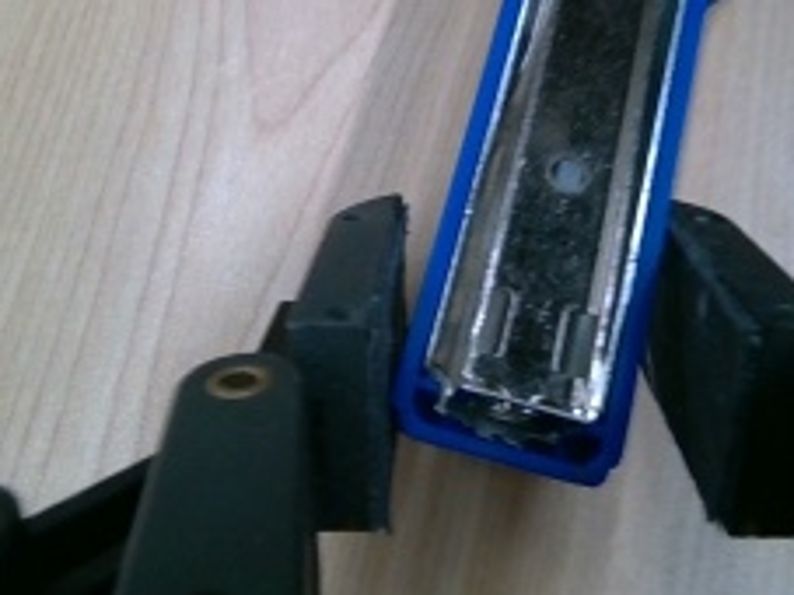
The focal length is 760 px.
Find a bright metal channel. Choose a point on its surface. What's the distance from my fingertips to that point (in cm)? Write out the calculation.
Where the fingertips would meet: pixel (515, 262), depth ≈ 11.2 cm
Bright metal channel: pixel (533, 316), depth ≈ 8.2 cm
Ahead = object depth − fingertip depth = 8.2 − 11.2 = -3.0 cm
Right of the fingertips ≈ -0.1 cm
Down from the fingertips ≈ 0.5 cm
Total distance = √(ahead² + right² + down²) = √((-3.0)² + (-0.1)² + 0.5²) = 3.0 cm
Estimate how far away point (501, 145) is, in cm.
8.7
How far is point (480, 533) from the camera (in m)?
0.111
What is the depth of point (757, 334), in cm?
7.0
